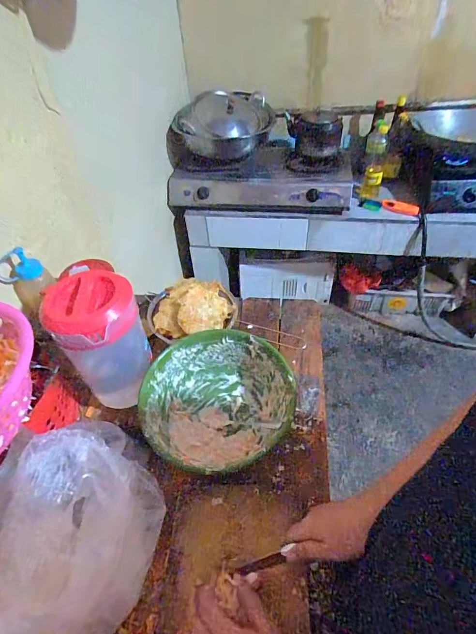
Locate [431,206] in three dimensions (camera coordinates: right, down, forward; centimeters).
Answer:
(74.7, -42.8, 138.0)

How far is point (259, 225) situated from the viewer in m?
1.416

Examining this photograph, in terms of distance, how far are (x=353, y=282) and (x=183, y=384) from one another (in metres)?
1.287

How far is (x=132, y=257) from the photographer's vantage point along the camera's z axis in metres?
1.668

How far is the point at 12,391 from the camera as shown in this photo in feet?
1.268

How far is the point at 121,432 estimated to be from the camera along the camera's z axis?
0.525 meters

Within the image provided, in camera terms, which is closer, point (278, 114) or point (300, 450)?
point (300, 450)

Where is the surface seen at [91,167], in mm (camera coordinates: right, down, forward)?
(-576, -585, 1404)

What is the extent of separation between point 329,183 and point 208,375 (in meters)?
1.025

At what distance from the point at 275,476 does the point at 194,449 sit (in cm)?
13.2

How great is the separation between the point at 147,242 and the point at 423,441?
4.675 feet

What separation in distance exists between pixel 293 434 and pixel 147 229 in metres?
1.267

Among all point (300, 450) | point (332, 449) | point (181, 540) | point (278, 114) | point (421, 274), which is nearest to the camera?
point (181, 540)

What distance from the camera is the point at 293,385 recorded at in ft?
1.821

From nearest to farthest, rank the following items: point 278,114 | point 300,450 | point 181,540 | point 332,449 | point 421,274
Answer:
point 181,540
point 300,450
point 332,449
point 278,114
point 421,274

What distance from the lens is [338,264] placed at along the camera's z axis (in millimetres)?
1648

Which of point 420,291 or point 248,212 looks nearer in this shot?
point 248,212

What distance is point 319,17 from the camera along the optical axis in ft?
5.311

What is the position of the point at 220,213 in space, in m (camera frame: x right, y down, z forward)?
(-0.068, -0.407, 1.412)

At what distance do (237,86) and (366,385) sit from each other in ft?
4.671

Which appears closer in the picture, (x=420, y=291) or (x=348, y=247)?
(x=348, y=247)

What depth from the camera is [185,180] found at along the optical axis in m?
1.443

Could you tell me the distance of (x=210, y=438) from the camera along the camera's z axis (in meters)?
0.577
